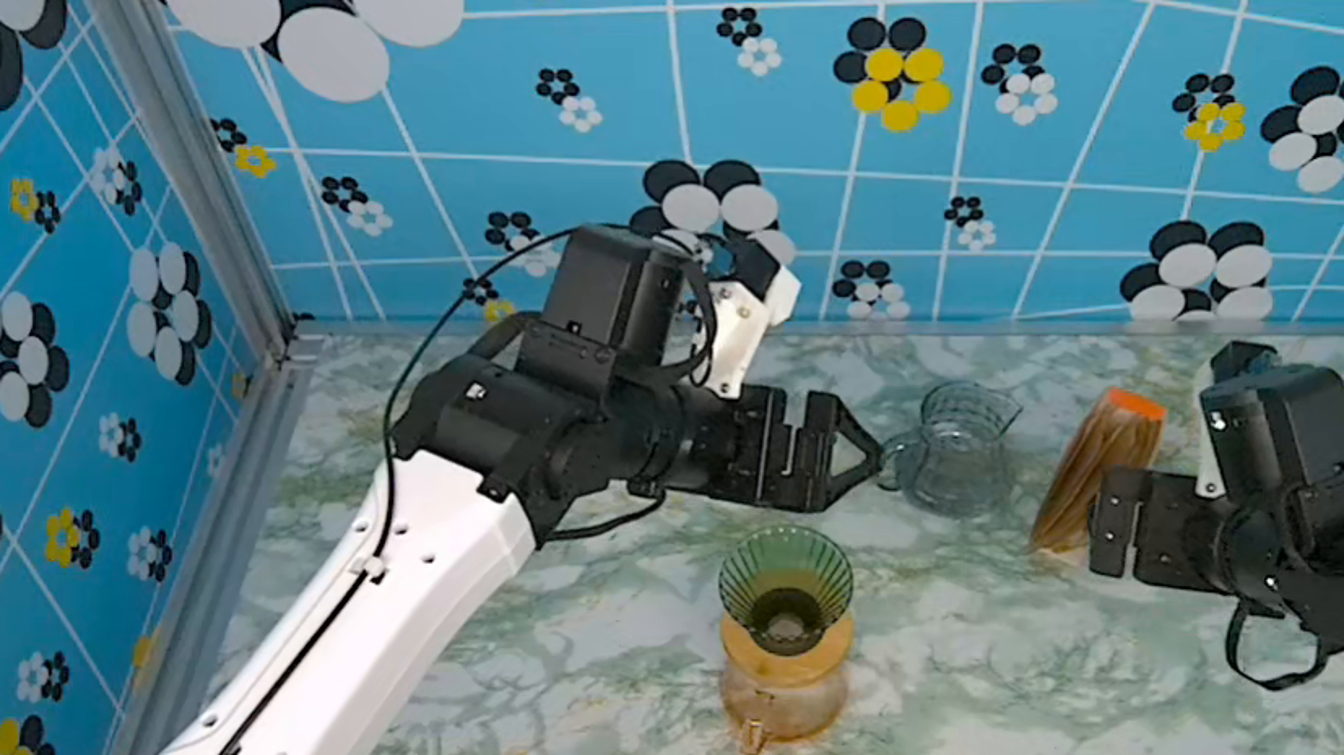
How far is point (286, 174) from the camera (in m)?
1.13
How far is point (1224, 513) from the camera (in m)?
0.66
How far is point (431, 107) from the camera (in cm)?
107.3
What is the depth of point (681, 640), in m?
1.02
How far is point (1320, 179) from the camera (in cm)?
112.5
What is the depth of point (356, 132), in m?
1.09
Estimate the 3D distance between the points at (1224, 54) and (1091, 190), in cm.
16.6
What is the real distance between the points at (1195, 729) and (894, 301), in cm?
52.5
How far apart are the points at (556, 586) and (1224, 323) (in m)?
0.75
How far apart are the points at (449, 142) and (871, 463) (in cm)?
60.9
